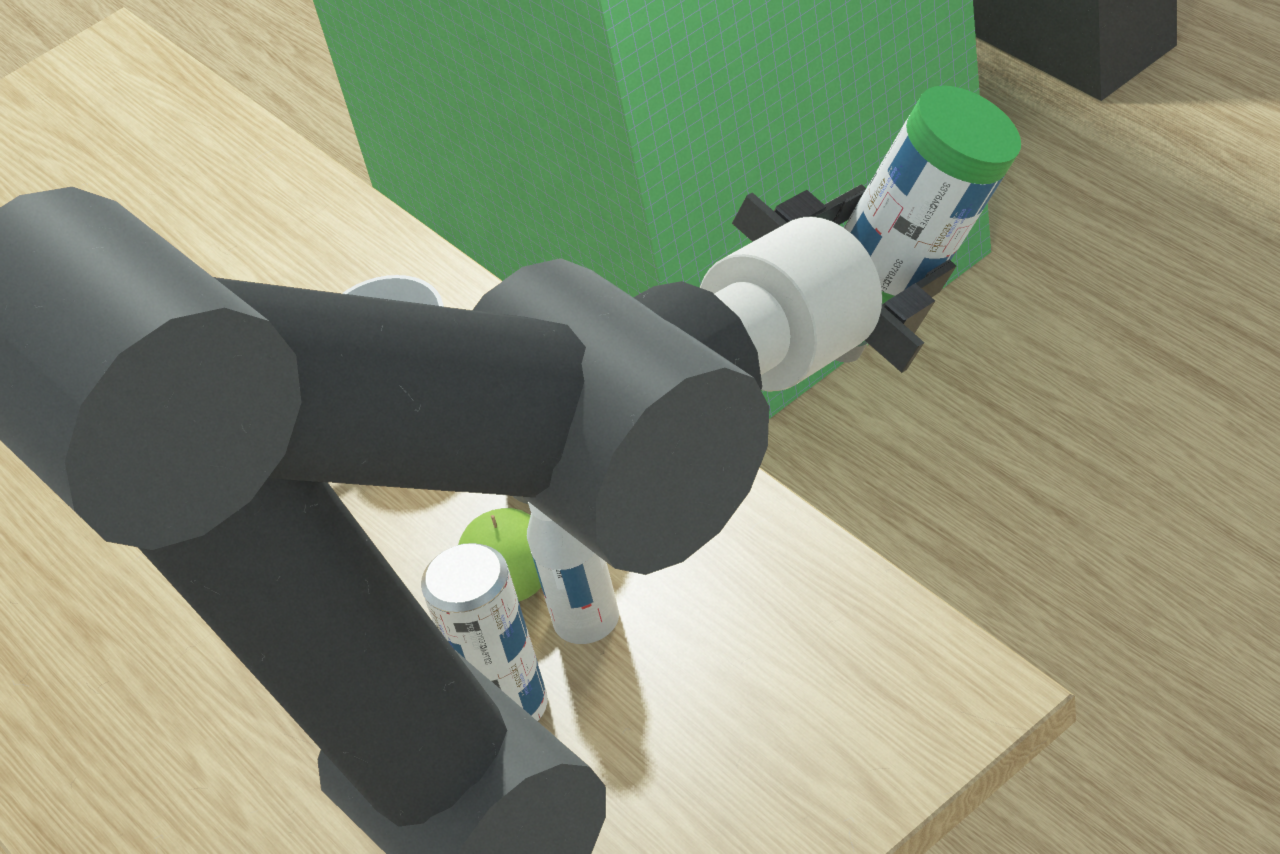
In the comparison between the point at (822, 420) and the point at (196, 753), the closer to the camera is the point at (196, 753).
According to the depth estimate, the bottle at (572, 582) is 1.46 m from the camera.
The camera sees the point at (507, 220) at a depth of 2.69 m.
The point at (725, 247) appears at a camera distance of 2.50 m.
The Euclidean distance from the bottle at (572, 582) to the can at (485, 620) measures 0.10 m.
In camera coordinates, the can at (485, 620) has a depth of 1.38 m.
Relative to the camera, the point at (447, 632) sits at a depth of 1.39 m.
